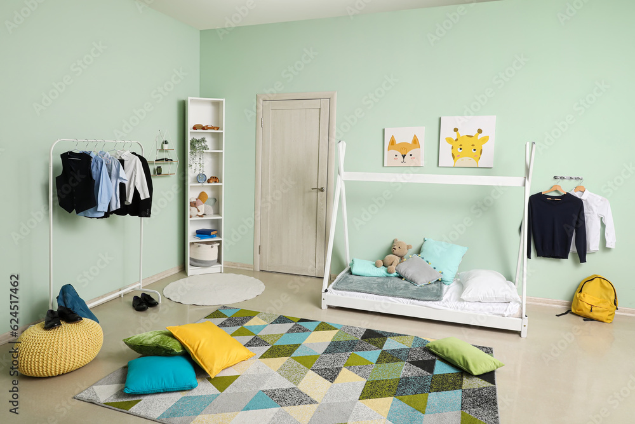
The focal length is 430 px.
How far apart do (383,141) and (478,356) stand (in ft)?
7.75

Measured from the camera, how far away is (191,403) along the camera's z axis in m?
2.35

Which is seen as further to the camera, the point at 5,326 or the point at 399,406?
the point at 5,326

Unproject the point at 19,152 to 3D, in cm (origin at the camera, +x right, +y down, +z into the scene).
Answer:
(-209, -42, 303)

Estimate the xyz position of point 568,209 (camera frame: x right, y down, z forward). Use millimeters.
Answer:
(2246, -23, 3854)

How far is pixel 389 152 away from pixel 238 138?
1756 millimetres

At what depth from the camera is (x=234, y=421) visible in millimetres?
2209

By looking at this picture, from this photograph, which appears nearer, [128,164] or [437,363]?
[437,363]

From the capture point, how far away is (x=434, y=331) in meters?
3.41

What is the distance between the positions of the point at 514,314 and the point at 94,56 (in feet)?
13.2

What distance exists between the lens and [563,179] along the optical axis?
391 cm

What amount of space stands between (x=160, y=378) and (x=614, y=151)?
13.2 feet

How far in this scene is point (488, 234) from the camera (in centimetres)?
415

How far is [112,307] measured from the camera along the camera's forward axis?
3766 millimetres

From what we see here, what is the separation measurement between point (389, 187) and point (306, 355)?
6.88 ft

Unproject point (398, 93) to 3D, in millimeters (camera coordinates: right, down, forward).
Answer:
(811, -1189, 4316)

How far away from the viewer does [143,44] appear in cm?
416

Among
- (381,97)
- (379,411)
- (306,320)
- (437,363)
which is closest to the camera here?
(379,411)

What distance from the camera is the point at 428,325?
354 centimetres

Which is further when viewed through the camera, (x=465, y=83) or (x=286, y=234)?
(x=286, y=234)

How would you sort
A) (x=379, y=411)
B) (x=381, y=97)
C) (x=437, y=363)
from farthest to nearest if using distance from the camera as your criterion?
(x=381, y=97) → (x=437, y=363) → (x=379, y=411)

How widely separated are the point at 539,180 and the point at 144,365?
359 cm

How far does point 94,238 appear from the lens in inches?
148
